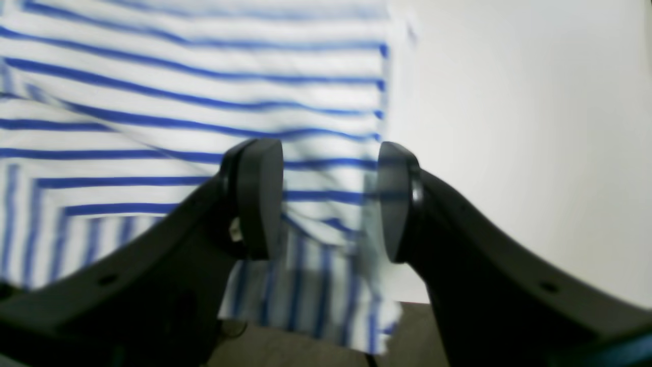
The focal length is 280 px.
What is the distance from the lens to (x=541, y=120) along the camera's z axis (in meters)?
0.207

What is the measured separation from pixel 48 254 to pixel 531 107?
0.343 m

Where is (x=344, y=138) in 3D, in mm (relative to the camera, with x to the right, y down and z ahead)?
(11, -31, 189)

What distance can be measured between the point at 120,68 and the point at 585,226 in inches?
13.71

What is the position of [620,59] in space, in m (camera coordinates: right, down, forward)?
(0.229, -0.097, 0.213)

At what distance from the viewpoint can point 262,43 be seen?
0.185 metres

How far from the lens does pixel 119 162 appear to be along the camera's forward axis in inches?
6.96

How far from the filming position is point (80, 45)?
174 mm

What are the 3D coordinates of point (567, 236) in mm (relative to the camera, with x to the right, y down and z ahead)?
(182, 40, 210)

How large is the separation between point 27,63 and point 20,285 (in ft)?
0.452

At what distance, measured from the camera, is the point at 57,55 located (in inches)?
6.75

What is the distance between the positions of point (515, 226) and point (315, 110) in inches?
6.67

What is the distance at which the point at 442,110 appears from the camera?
0.199 m

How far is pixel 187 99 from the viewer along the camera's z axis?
7.12 inches

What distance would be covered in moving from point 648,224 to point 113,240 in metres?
0.394

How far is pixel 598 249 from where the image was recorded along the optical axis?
213 mm

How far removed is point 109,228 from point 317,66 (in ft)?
0.559

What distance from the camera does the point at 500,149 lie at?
204 mm
